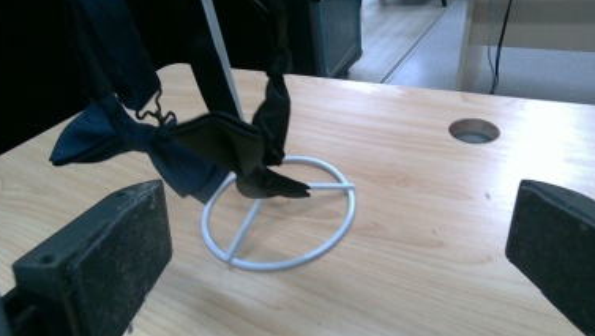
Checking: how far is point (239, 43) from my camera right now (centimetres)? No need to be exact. Around 138cm
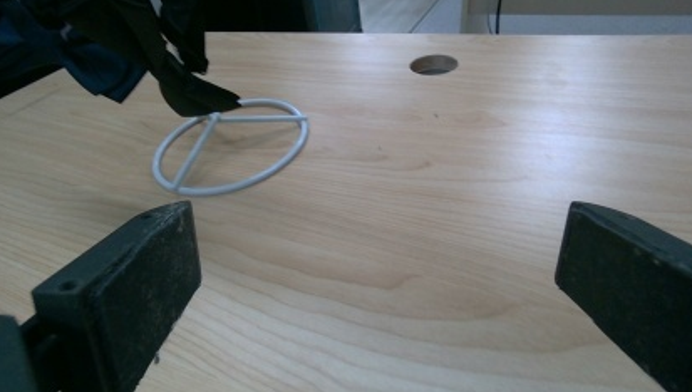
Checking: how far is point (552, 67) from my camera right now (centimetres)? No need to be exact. Around 34cm
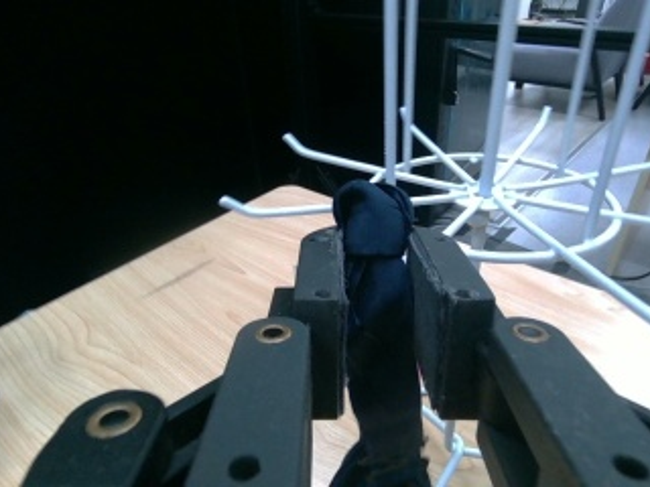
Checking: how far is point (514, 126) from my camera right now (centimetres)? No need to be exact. Around 273cm
